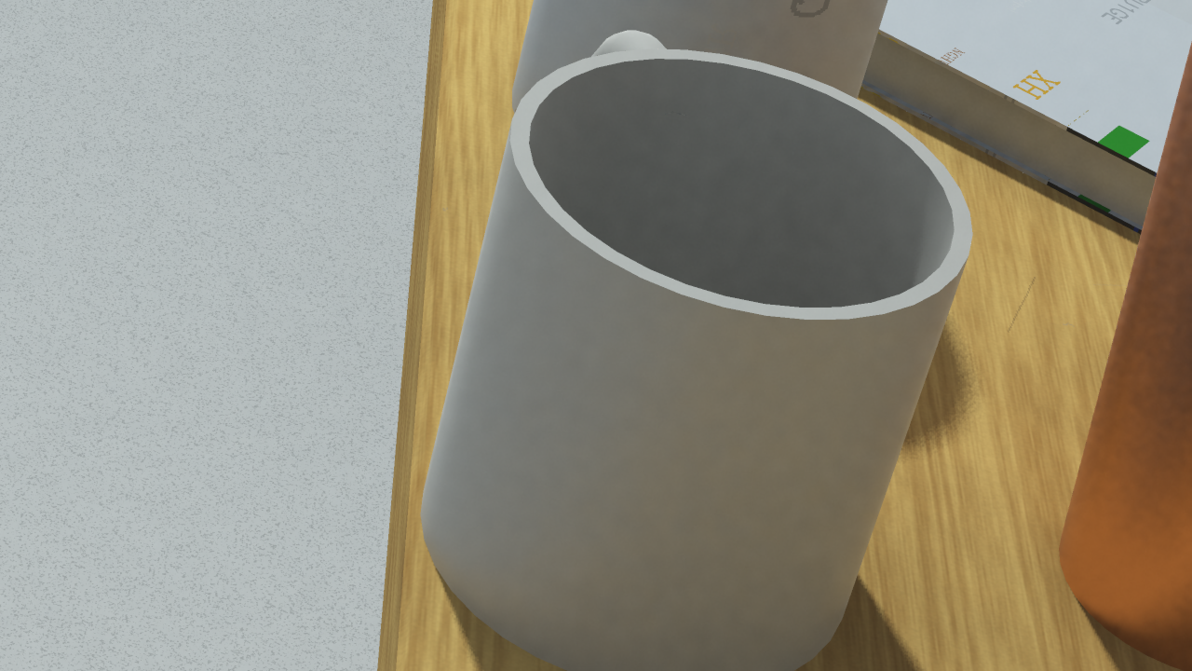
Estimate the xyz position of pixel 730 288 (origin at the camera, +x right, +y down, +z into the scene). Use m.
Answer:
(0.023, -0.008, 0.543)

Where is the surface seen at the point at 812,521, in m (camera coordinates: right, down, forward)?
(0.034, 0.029, 0.491)

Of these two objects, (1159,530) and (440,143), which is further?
(440,143)

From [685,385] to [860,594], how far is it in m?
0.083

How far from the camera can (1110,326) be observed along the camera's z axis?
0.622 metres

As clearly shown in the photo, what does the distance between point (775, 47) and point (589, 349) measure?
0.133 meters

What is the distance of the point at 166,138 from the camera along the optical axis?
2175 mm

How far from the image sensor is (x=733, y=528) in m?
0.485

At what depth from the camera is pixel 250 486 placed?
1.888 metres

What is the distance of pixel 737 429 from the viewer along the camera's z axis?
473 millimetres

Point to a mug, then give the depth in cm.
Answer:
(671, 402), 47.1 cm

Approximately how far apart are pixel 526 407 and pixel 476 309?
0.021 m

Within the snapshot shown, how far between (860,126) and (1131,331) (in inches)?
2.25

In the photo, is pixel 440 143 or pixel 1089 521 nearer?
pixel 1089 521

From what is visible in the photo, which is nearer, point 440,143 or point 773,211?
point 773,211

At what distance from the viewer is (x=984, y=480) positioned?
0.571 metres

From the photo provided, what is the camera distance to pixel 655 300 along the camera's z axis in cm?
46.3

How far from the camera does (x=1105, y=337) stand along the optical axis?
619mm
